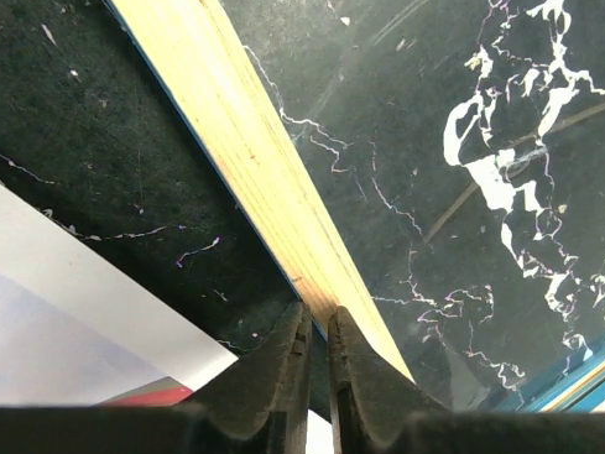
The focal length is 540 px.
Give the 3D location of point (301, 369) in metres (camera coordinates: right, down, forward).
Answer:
(0.000, 0.029, 0.109)

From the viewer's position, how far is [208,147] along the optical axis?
12.0 centimetres

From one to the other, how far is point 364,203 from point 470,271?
61mm

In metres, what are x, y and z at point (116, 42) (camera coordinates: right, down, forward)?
(-0.038, -0.038, 0.114)

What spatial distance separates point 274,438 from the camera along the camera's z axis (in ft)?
0.21

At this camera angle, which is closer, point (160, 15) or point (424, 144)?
point (160, 15)

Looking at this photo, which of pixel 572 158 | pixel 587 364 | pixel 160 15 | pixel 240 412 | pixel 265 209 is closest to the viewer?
pixel 240 412

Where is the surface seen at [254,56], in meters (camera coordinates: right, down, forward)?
(-0.011, -0.039, 0.126)

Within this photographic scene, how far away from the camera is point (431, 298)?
0.632ft

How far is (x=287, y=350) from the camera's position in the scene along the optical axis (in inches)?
4.14

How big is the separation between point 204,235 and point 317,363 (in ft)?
0.21

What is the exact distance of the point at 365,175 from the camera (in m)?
0.15

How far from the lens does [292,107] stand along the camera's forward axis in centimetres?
13.6

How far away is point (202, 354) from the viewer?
152mm

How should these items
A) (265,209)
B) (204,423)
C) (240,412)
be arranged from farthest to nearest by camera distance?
1. (265,209)
2. (240,412)
3. (204,423)

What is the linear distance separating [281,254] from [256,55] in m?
0.05

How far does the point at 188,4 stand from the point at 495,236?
0.438 feet

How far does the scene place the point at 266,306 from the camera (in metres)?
0.16

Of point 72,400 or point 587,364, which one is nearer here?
point 72,400

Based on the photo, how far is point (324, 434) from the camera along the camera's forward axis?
0.20m

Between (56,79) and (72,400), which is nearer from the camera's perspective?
(56,79)

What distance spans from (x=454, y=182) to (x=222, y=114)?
85 millimetres
